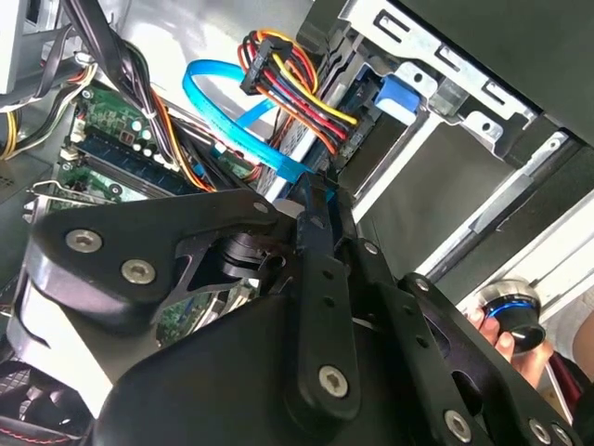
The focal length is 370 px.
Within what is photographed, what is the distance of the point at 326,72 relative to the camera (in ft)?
0.683

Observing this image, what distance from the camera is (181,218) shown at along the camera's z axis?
0.291 ft

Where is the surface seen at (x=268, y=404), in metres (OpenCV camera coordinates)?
(-0.004, 0.031, 0.062)

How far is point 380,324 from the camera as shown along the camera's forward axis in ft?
0.303

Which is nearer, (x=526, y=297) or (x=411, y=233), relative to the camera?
(x=411, y=233)

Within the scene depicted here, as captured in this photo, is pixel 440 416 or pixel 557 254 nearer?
pixel 440 416

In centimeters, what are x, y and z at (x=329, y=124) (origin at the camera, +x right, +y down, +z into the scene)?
(1.4, -4.0, 15.3)

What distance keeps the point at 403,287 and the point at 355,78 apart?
0.091 m

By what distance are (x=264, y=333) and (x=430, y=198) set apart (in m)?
0.193

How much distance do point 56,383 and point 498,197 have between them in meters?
0.371

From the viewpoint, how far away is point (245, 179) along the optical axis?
27.3 centimetres

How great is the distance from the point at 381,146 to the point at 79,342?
5.33 inches

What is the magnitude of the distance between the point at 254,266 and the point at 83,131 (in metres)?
0.260

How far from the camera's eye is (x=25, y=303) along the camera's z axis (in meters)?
0.069

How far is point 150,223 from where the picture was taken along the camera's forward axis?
0.082 m

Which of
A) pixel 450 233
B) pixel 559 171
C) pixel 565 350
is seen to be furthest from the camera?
pixel 565 350

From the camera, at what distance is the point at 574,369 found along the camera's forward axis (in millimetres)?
787

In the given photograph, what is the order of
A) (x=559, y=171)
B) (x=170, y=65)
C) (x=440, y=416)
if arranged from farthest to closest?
(x=170, y=65)
(x=559, y=171)
(x=440, y=416)

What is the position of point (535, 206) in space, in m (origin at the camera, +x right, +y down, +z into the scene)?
(0.099, -0.006, 0.151)

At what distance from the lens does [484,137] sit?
0.153 metres

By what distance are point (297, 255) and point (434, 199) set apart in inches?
6.40

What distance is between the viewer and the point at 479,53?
0.120m

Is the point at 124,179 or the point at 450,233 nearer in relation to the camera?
the point at 450,233
